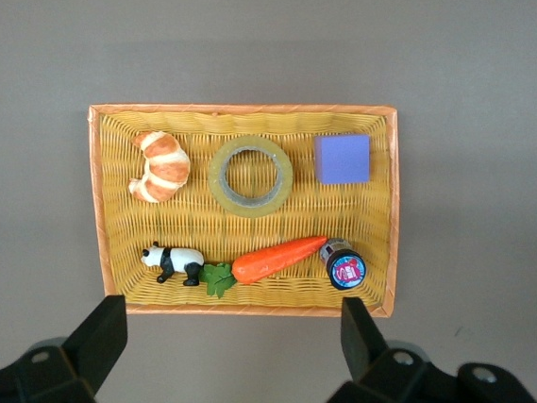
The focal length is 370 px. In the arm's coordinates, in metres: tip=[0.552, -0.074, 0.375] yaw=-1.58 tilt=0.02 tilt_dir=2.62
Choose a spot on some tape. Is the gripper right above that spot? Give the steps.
Tape: at (246, 207)
Going straight down, the gripper lands at: (251, 198)
Gap right in the image: about -0.007 m
Gap up in the image: about -0.006 m
Image right, in the arm's axes = (cos(yaw), sin(yaw)) = (cos(-1.58), sin(-1.58)) = (-0.009, -1.000)
Image up, in the arm's axes = (-sin(yaw), cos(yaw)) = (1.000, -0.009)
Move = gap right * image right + gap up * image up = -0.007 * (-0.009, -1.000) + (-0.006) * (1.000, -0.009) = (-0.006, 0.007) m
Target = tip + move = (0.552, -0.074) + (-0.006, 0.007) = (0.546, -0.067) m
Length of the move = sqrt((-0.006)^2 + 0.007^2) = 0.009 m
Lined up (within 0.02 m)? 0.009 < 0.02, so yes
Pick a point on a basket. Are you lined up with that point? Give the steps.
Basket: at (358, 213)
Going straight down, the gripper lands at: (251, 198)
Gap right in the image: about 0.152 m
Gap up in the image: about -0.026 m
Image right, in the arm's axes = (cos(yaw), sin(yaw)) = (cos(-1.58), sin(-1.58)) = (-0.009, -1.000)
Image up, in the arm's axes = (-sin(yaw), cos(yaw)) = (1.000, -0.009)
Move = gap right * image right + gap up * image up = 0.152 * (-0.009, -1.000) + (-0.026) * (1.000, -0.009) = (-0.027, -0.152) m
Target = tip + move = (0.552, -0.074) + (-0.027, -0.152) = (0.525, -0.226) m
Length of the move = sqrt((-0.027)^2 + (-0.152)^2) = 0.154 m
Lined up (within 0.02 m)? 0.154 >= 0.02, so no
